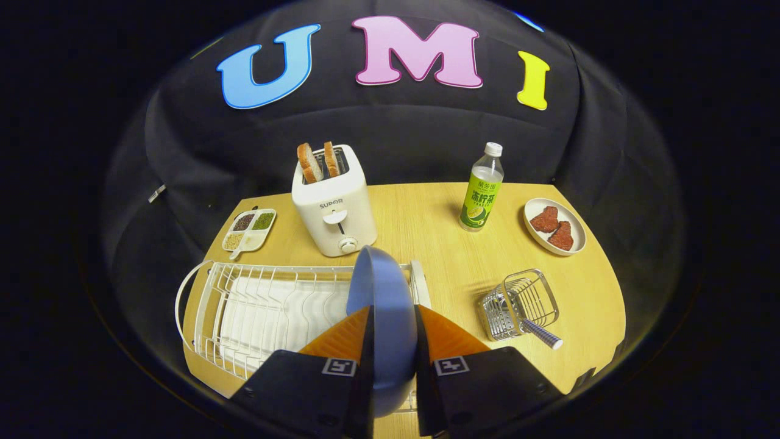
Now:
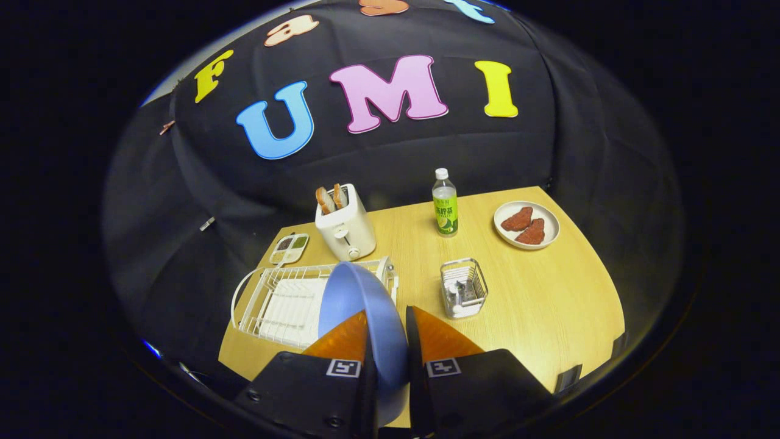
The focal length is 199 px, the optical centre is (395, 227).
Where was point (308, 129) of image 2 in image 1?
[301, 74]
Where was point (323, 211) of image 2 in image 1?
[305, 179]
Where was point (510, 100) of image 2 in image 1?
[543, 94]
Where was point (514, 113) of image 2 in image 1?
[543, 107]
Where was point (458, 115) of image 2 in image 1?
[489, 93]
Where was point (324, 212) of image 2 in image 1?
[307, 180]
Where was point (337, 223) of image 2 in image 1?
[331, 199]
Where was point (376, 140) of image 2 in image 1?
[388, 98]
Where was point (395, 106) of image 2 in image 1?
[423, 64]
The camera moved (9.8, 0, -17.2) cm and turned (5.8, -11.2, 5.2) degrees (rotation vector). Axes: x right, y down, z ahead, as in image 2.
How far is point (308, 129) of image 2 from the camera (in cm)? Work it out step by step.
In image 1: (301, 74)
Lens distortion: too large to triangulate
Depth by eye ≈ 54.4 cm
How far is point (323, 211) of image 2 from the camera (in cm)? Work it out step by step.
In image 1: (305, 179)
Lens distortion: too large to triangulate
Depth by eye ≈ 50.3 cm
